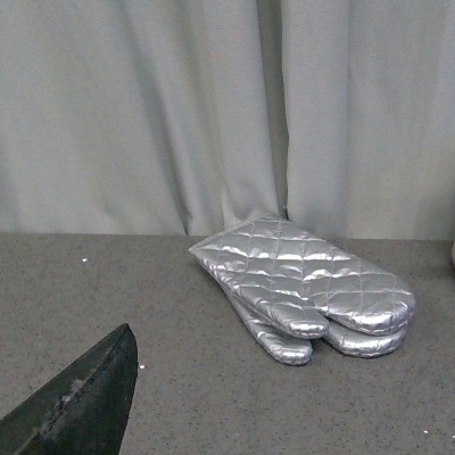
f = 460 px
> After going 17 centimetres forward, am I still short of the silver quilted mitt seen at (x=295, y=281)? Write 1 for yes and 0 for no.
1
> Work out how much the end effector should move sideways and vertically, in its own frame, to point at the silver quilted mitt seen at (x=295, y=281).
1.1 centimetres to the right and 24.0 centimetres down
